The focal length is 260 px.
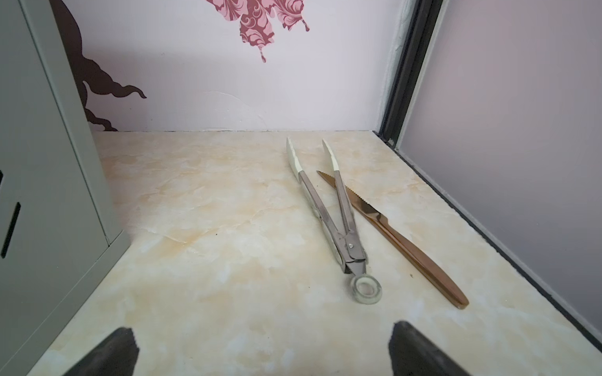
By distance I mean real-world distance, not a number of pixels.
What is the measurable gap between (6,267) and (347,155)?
410 millimetres

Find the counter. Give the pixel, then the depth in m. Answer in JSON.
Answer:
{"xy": [210, 294], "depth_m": 0.211}

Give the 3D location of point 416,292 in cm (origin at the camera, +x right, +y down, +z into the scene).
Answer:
(9.7, 8.4, 24.7)

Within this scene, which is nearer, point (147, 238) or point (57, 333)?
point (57, 333)

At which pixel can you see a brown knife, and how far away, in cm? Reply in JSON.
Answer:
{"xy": [398, 244], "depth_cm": 28.5}

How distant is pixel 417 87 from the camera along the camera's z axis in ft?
1.740

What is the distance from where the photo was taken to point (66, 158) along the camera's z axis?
0.158 metres

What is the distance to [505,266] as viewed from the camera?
28.7cm

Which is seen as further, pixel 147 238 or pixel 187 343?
pixel 147 238

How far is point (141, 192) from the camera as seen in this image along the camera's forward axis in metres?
0.304

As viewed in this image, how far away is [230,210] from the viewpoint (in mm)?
301

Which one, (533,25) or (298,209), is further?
(533,25)

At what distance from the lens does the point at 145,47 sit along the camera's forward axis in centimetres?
42.8

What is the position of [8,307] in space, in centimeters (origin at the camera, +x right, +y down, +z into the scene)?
(-16.9, 6.5, 12.9)

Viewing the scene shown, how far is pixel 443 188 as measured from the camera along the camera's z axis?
0.479 meters

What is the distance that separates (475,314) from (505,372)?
0.040m

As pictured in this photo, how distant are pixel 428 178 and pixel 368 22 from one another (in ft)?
0.934

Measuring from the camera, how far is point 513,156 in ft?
1.211

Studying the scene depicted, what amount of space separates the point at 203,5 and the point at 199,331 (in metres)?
0.464
